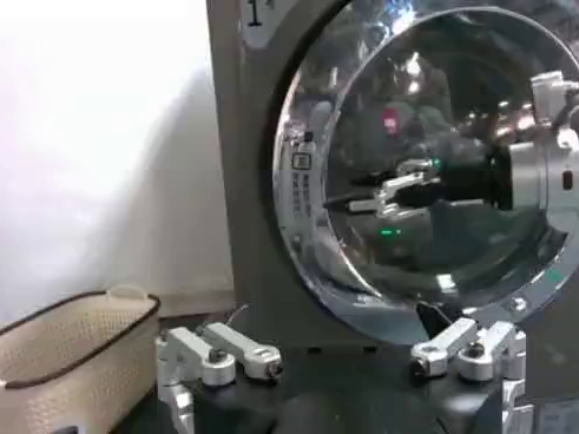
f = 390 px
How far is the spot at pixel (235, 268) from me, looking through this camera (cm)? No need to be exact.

Its depth is about 59cm.

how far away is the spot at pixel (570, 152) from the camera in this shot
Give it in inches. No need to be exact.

About 13in.

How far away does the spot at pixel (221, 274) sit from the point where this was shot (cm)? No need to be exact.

Estimated at 137cm.

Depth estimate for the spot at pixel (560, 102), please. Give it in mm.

Around 323mm.

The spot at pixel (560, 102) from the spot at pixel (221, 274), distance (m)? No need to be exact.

Straight line: 1.19m.

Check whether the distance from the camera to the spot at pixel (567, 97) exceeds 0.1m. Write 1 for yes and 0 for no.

1

